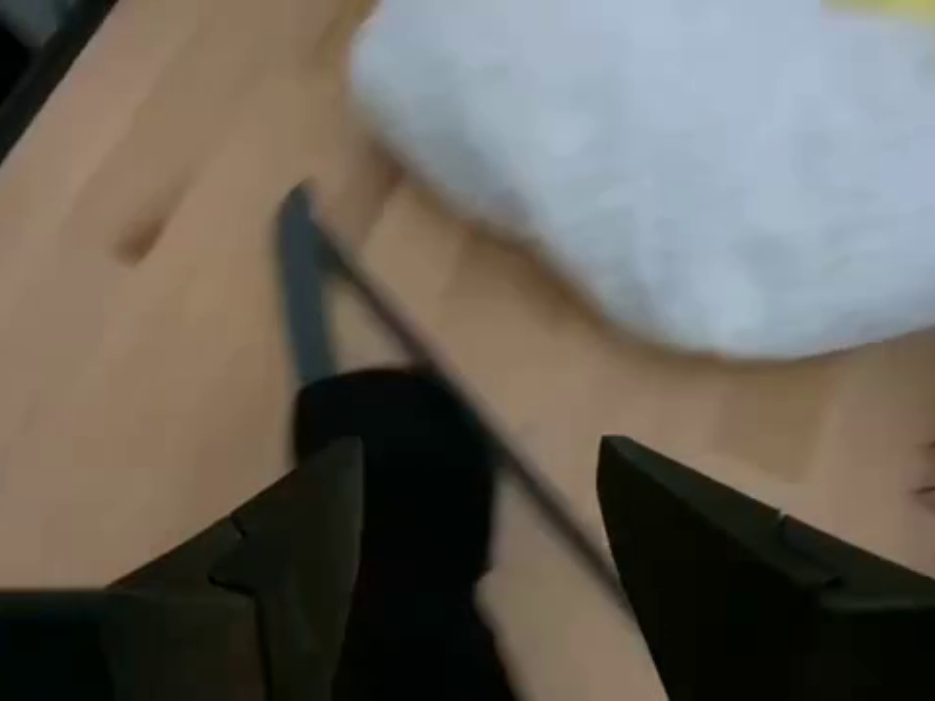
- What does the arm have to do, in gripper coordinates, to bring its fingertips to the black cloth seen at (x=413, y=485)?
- 1.1 centimeters left, 9.4 centimeters down and 14.1 centimeters forward.
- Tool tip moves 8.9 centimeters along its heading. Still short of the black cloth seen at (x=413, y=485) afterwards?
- Yes.
